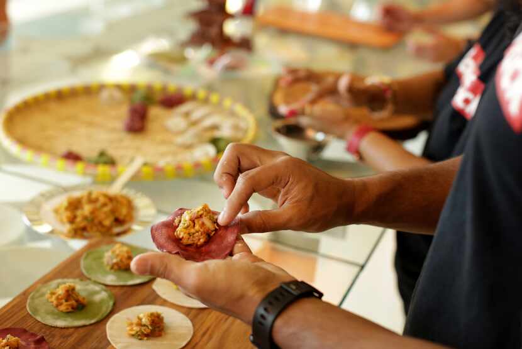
1. Calculate the distance from the plate of filling at (88, 212) to the white dough wrapper at (175, 294). (Unit: mm)
164 mm
2. Check which of the plate of filling at (88, 212) and the pink bracelet is farther from the camera.
the pink bracelet
3. What size is the plate of filling at (88, 212) along its longest edge? (Unit: mm)
158 mm
4. Next: overall length of the green dough wrapper at (75, 317). (Unit: mm)
90 mm
